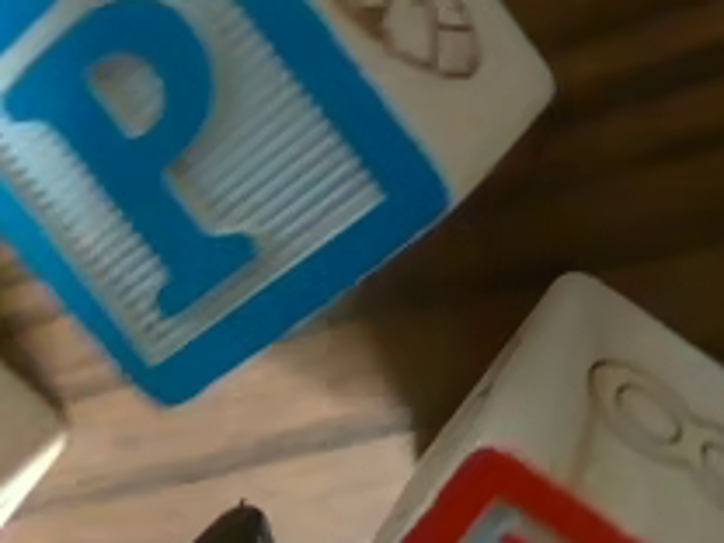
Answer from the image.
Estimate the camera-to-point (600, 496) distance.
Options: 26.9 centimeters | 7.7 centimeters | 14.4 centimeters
7.7 centimeters
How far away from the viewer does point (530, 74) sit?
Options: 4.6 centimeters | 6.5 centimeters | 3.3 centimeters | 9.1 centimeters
9.1 centimeters
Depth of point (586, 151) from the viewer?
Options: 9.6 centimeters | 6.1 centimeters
9.6 centimeters
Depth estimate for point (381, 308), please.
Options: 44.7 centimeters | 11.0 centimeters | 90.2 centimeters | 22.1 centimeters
11.0 centimeters
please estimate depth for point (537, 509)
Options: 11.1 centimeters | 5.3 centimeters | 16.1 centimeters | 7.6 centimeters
7.6 centimeters
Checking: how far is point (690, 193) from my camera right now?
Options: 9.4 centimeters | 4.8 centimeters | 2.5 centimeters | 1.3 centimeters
9.4 centimeters
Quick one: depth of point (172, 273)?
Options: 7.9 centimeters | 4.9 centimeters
7.9 centimeters
